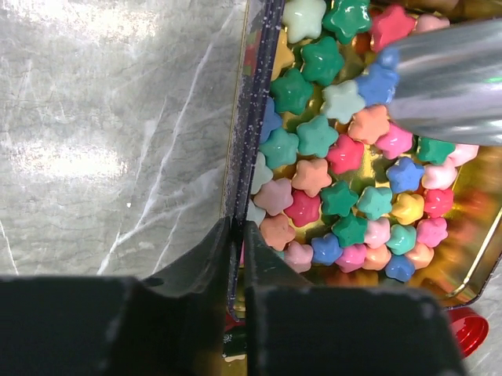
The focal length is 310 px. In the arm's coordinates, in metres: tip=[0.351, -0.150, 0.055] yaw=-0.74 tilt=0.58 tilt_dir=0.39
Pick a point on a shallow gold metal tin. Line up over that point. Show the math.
Shallow gold metal tin: pixel (457, 274)
Where the gripper would land: (222, 195)
Error right in the image ≈ 0.159 m
Error up in the image ≈ -0.061 m
Image right, in the arm's axes = (cos(yaw), sin(yaw)) = (cos(-0.74), sin(-0.74)) = (0.738, -0.674)
Image up, in the arm's axes = (-sin(yaw), cos(yaw)) = (0.674, 0.738)
Move = error right × image right + error up × image up = 0.159 × (0.738, -0.674) + (-0.061) × (0.674, 0.738) = (0.076, -0.152) m
Target = tip + move = (0.351, -0.150) + (0.076, -0.152) = (0.427, -0.302) m
Distance to move = √(0.076² + (-0.152)²) = 0.170 m
Lined up before moving (within 0.02 m)? 0.170 ≥ 0.02, so no
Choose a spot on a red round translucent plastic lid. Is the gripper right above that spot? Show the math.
Red round translucent plastic lid: pixel (469, 327)
Where the gripper would land: (222, 195)
Error right in the image ≈ 0.242 m
Error up in the image ≈ -0.162 m
Image right, in the arm's axes = (cos(yaw), sin(yaw)) = (cos(-0.74), sin(-0.74)) = (0.738, -0.674)
Image up, in the arm's axes = (-sin(yaw), cos(yaw)) = (0.674, 0.738)
Move = error right × image right + error up × image up = 0.242 × (0.738, -0.674) + (-0.162) × (0.674, 0.738) = (0.069, -0.283) m
Target = tip + move = (0.351, -0.150) + (0.069, -0.283) = (0.420, -0.433) m
Distance to move = √(0.069² + (-0.283)²) = 0.291 m
Lined up (within 0.02 m)? 0.291 ≥ 0.02, so no
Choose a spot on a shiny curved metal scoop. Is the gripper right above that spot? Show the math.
Shiny curved metal scoop: pixel (447, 99)
Where the gripper would land: (222, 195)
Error right in the image ≈ 0.098 m
Error up in the image ≈ 0.059 m
Image right, in the arm's axes = (cos(yaw), sin(yaw)) = (cos(-0.74), sin(-0.74)) = (0.738, -0.674)
Image up, in the arm's axes = (-sin(yaw), cos(yaw)) = (0.674, 0.738)
Move = error right × image right + error up × image up = 0.098 × (0.738, -0.674) + 0.059 × (0.674, 0.738) = (0.112, -0.023) m
Target = tip + move = (0.351, -0.150) + (0.112, -0.023) = (0.463, -0.173) m
Distance to move = √(0.112² + (-0.023)²) = 0.114 m
Lined up (within 0.02 m)? 0.114 ≥ 0.02, so no
